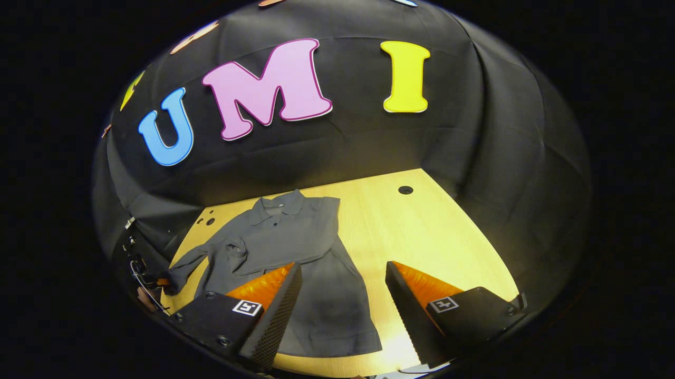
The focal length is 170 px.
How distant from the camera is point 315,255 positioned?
419 millimetres

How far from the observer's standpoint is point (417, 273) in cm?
11.0

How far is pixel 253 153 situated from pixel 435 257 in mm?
664

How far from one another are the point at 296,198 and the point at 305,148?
0.234 m

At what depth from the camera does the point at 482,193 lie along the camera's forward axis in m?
0.581

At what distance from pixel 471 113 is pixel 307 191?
0.832 meters

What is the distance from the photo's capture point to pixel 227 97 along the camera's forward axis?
1.130 feet

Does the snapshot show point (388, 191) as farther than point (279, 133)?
Yes

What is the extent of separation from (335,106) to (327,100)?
1.30 inches

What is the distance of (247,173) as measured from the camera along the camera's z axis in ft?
1.948

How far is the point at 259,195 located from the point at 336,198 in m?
0.364

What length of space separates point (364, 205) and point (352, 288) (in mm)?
330

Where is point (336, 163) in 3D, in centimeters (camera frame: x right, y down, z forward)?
(-0.8, -12.9, 62.6)

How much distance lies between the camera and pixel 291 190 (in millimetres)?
709

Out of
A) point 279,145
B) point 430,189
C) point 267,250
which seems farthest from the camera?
point 430,189

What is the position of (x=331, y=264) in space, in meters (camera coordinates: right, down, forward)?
(-0.018, 0.201, 0.391)

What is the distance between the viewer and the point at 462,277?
0.277 meters

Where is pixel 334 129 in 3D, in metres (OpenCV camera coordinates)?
(-0.015, -0.234, 0.511)

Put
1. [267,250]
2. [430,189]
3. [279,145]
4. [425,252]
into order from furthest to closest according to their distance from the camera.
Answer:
1. [430,189]
2. [279,145]
3. [267,250]
4. [425,252]

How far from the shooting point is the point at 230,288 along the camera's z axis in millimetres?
327

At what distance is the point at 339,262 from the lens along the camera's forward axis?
0.391 m

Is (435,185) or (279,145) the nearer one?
(279,145)

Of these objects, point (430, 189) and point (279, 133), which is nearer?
point (279, 133)
